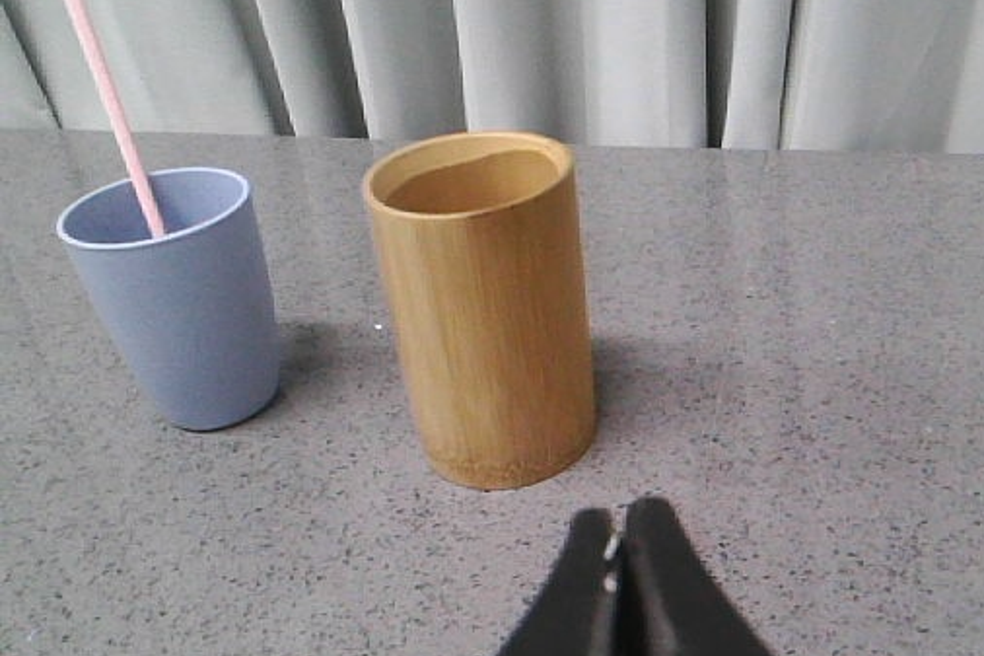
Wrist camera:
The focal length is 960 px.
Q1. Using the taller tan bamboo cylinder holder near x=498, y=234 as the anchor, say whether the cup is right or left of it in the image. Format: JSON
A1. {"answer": "left"}

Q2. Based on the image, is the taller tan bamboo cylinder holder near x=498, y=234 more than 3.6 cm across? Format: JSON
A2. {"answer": true}

